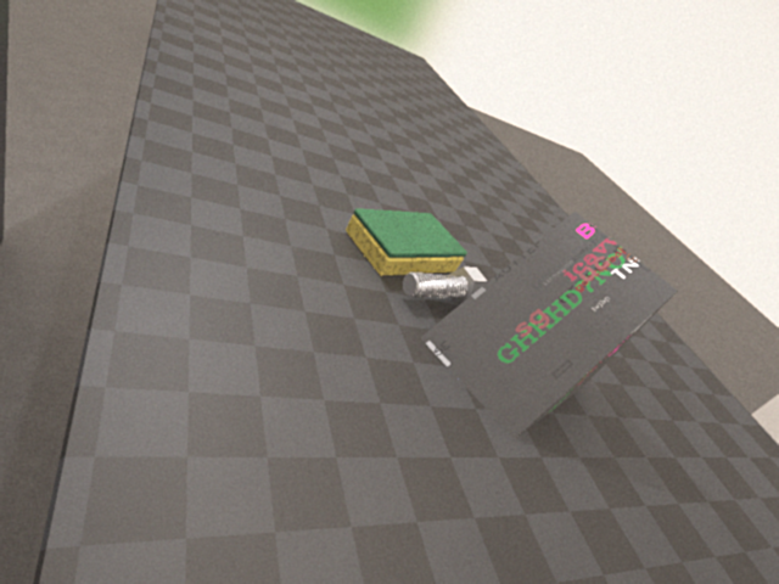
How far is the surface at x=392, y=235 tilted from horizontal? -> approximately 0°
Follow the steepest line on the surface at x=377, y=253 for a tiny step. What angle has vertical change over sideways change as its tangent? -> approximately 89°
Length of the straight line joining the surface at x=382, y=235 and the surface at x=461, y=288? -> approximately 8.3 centimeters
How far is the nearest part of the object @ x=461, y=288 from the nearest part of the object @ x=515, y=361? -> approximately 0.4 centimeters
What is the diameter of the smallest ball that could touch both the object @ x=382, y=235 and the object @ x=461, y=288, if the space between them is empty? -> approximately 1.6 centimeters
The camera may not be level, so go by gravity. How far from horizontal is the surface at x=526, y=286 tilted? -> approximately 42°
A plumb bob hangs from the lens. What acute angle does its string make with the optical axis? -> approximately 58°
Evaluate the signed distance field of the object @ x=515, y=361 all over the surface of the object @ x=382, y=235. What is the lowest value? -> approximately 5.5 centimeters
